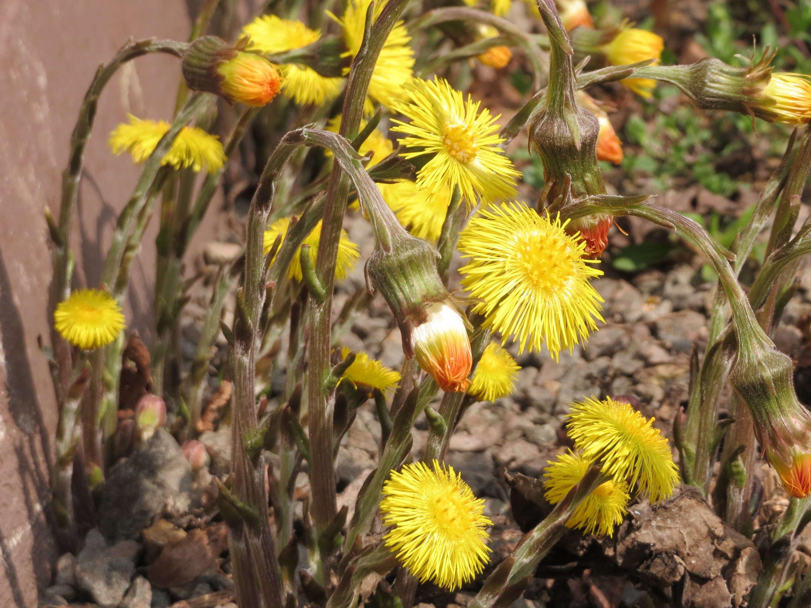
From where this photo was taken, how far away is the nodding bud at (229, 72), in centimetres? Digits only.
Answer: 26.7
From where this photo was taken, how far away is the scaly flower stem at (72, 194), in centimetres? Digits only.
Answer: 29.9
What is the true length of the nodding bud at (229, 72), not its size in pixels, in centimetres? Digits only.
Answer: 2.3
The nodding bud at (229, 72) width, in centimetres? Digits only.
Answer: 1.2
